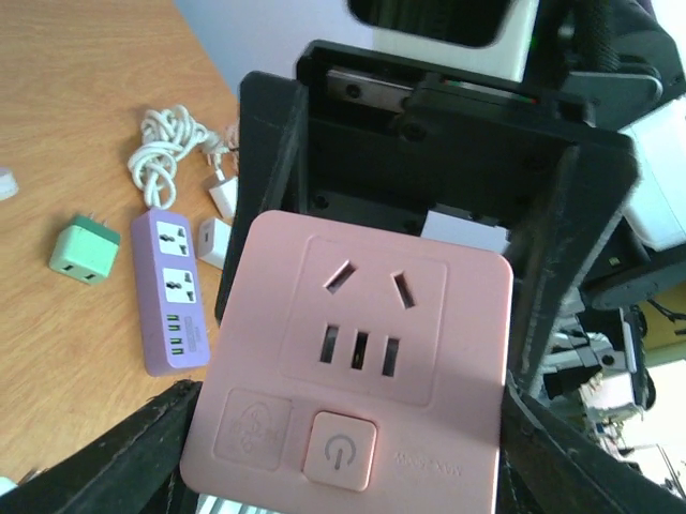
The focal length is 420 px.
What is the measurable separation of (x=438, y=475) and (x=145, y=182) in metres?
0.446

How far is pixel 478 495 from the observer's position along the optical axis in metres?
0.076

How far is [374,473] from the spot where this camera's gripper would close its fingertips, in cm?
2.0

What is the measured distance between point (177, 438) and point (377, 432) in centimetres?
3.9

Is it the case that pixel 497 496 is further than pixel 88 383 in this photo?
No

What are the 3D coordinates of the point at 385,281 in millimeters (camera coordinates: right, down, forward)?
(10, 6, 91)

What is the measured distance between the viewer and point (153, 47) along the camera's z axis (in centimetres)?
55.1

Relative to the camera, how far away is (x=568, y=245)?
0.361 feet

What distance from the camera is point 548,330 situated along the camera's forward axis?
0.105 meters

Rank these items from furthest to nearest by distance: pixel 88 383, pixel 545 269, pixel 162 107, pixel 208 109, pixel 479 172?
pixel 208 109 → pixel 162 107 → pixel 88 383 → pixel 479 172 → pixel 545 269

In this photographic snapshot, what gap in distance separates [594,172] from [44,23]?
1.718 feet

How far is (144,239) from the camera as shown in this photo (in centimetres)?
40.0

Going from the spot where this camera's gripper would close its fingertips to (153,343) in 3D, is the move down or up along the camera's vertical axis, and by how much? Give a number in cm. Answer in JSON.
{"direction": "down", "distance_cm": 4.6}

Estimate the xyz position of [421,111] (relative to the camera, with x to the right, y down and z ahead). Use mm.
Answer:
(25, -43, 127)

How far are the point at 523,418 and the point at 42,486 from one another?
0.239 feet

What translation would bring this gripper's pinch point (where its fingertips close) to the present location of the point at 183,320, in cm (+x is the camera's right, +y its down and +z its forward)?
(-14.7, 2.9, 29.7)

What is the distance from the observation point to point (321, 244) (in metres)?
0.094

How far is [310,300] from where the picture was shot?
90mm

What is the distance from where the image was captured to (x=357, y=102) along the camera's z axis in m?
0.145

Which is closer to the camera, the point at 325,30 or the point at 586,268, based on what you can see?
the point at 586,268

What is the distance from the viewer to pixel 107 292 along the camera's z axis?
0.369 metres

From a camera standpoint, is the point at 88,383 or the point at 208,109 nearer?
the point at 88,383

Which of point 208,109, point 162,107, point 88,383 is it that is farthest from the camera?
point 208,109

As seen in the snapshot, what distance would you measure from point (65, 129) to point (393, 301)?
430mm

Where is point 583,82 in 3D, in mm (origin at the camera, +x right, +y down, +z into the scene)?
(105, -74, 179)

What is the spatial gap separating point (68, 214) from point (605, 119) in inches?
15.85

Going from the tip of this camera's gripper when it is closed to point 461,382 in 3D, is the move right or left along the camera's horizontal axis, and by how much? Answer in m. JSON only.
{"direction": "right", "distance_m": 0.023}
